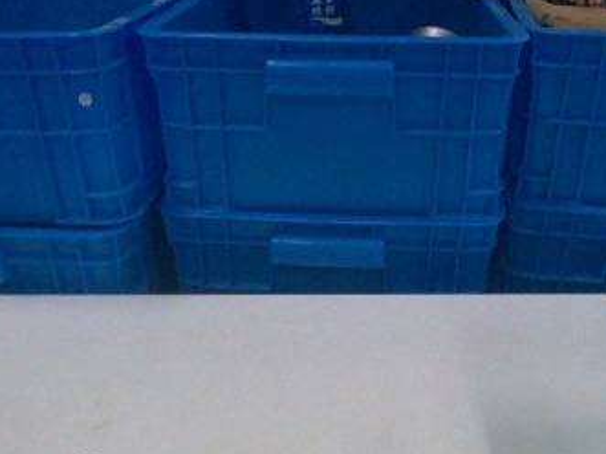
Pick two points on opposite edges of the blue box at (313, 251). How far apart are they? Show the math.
Physical size ≈ 29.2 cm
Endpoints: (175, 247), (490, 258)
Size in the image = √((490 - 175)² + (258 - 247)²) = 315 px
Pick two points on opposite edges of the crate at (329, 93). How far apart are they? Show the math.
Physical size ≈ 29.0 cm
Endpoints: (158, 93), (509, 93)
Size in the image = 509 - 158 = 351 px
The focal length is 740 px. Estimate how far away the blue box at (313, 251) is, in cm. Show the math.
Depth = focal length × physical size / size in the image = 740 × 29.2 / 315 = 68.6 cm
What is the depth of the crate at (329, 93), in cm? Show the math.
Depth = focal length × physical size / size in the image = 740 × 29.0 / 351 = 61.1 cm
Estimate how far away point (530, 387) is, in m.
0.531
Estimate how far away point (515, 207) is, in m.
0.698
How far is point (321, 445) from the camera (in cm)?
47.7
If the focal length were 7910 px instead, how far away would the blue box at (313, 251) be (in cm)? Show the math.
Depth = focal length × physical size / size in the image = 7910 × 29.2 / 315 = 733.2 cm
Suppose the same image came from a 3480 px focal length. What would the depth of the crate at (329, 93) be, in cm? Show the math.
Depth = focal length × physical size / size in the image = 3480 × 29.0 / 351 = 287.5 cm
